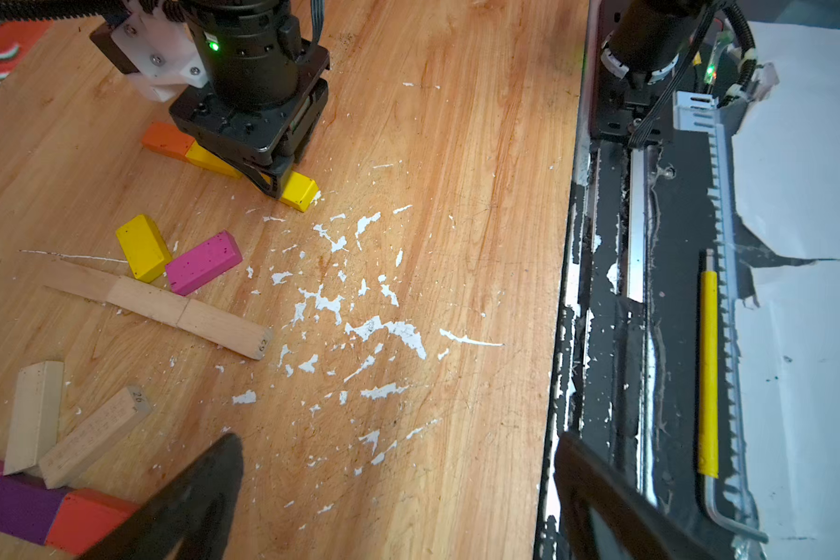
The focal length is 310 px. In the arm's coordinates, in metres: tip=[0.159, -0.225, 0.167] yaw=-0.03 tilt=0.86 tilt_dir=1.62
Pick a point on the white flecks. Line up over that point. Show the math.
White flecks: at (405, 332)
Spot straight below the gripper: (416, 424)
Error right in the image: about -0.007 m
Error up in the image: about 0.064 m
Image right, in the arm's axes = (cos(yaw), sin(yaw)) = (cos(-0.03), sin(-0.03)) = (1.000, -0.030)
Image up, in the arm's axes = (-sin(yaw), cos(yaw)) = (0.030, 1.000)
Move = error right * image right + error up * image up = -0.007 * (1.000, -0.030) + 0.064 * (0.030, 1.000) = (-0.005, 0.064) m
Target = tip + move = (0.159, -0.225) + (-0.005, 0.064) = (0.154, -0.161) m
Distance to move = sqrt((-0.005)^2 + 0.064^2) = 0.064 m
Lined up before the move (within 0.02 m)? 0.064 >= 0.02, so no
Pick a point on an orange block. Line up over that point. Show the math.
Orange block: at (169, 141)
Spot straight below the gripper: (416, 424)
Error right in the image: about -0.256 m
Error up in the image: about 0.256 m
Image right, in the arm's axes = (cos(yaw), sin(yaw)) = (cos(-0.03), sin(-0.03)) = (1.000, -0.030)
Image up, in the arm's axes = (-sin(yaw), cos(yaw)) = (0.030, 1.000)
Move = error right * image right + error up * image up = -0.256 * (1.000, -0.030) + 0.256 * (0.030, 1.000) = (-0.248, 0.264) m
Target = tip + move = (0.159, -0.225) + (-0.248, 0.264) = (-0.089, 0.039) m
Distance to move = sqrt((-0.248)^2 + 0.264^2) = 0.362 m
Lined up before the move (within 0.02 m)? 0.362 >= 0.02, so no
